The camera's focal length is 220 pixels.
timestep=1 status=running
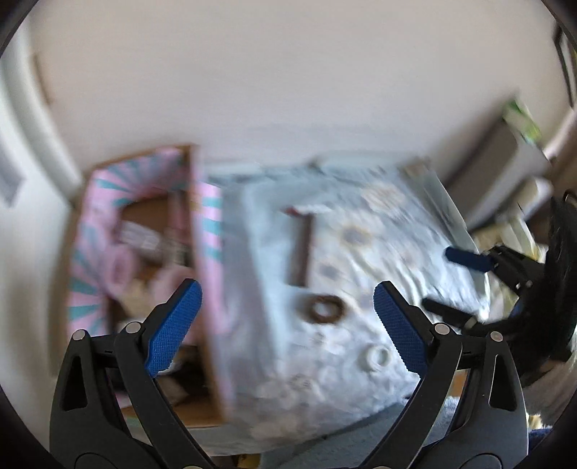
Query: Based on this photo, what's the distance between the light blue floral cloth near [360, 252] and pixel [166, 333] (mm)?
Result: 294 mm.
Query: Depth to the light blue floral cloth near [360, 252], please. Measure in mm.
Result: 321 mm.
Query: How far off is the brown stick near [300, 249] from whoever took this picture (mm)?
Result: 311 mm.
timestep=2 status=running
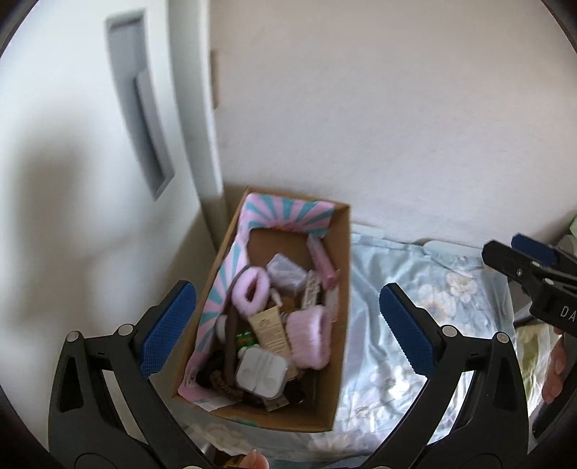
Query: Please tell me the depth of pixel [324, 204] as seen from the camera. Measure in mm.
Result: 350 mm.
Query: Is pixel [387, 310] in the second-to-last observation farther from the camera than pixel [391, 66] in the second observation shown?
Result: No.
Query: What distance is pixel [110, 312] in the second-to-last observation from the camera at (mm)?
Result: 213 mm.
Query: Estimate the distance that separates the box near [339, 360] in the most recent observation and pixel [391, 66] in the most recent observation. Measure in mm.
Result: 351 mm.
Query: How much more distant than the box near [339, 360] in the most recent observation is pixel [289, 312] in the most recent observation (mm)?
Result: 87 mm.
